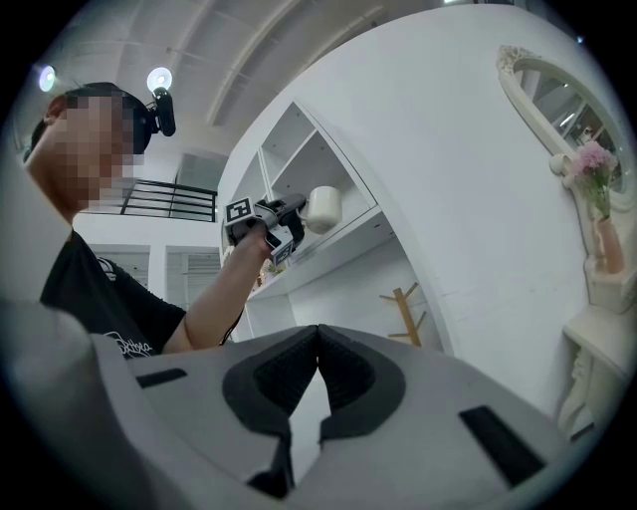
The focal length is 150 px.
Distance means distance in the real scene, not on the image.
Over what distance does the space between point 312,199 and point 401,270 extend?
34.5 cm

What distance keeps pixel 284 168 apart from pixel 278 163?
0.23 m

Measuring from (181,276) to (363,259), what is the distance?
343.6cm

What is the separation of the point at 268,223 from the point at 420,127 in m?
0.54

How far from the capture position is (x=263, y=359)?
0.199 feet

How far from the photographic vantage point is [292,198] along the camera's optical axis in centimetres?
33.3

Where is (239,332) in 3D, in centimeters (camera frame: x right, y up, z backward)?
(-48.1, -47.8, -78.3)

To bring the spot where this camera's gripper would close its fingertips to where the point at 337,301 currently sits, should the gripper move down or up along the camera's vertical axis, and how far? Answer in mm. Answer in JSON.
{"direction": "down", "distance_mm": 145}

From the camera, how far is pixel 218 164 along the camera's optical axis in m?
3.10

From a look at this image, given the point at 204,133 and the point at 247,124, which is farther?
the point at 247,124

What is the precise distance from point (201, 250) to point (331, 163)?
2.31 m

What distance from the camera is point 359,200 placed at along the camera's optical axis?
536 millimetres

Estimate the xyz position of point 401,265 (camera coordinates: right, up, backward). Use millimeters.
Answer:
(261, -39, -440)

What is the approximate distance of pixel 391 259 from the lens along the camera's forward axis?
462 millimetres

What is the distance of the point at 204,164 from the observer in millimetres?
2897

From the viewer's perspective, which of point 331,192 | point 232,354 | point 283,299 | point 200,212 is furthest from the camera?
point 200,212

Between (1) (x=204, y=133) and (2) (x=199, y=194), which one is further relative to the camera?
(1) (x=204, y=133)

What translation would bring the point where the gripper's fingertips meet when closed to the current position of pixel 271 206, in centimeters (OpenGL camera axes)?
(-9.5, 15.2, -19.9)

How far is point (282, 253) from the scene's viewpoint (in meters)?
0.28

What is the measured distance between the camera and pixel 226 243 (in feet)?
2.93

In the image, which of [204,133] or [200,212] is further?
[204,133]

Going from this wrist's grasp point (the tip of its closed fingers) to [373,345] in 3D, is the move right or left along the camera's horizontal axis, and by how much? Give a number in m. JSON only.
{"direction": "right", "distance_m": 0.038}

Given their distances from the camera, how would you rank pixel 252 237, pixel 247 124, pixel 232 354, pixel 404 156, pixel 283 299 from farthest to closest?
pixel 247 124 → pixel 283 299 → pixel 404 156 → pixel 252 237 → pixel 232 354

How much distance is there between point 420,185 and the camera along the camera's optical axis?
0.37 m

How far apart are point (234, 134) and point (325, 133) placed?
4.94 m

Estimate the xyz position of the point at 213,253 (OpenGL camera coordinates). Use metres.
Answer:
(-1.670, -0.008, -2.095)

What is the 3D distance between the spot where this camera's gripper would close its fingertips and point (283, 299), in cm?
74.2
